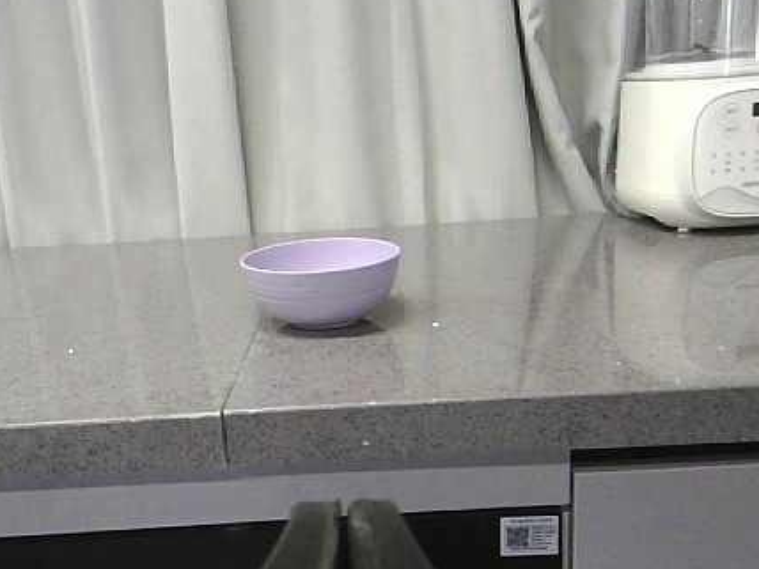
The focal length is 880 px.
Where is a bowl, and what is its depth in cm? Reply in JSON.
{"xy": [318, 284], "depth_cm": 67.9}
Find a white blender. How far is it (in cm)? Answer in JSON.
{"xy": [724, 144], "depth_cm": 92.6}
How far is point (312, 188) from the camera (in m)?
1.179
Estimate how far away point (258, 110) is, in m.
1.157
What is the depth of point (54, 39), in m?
1.131
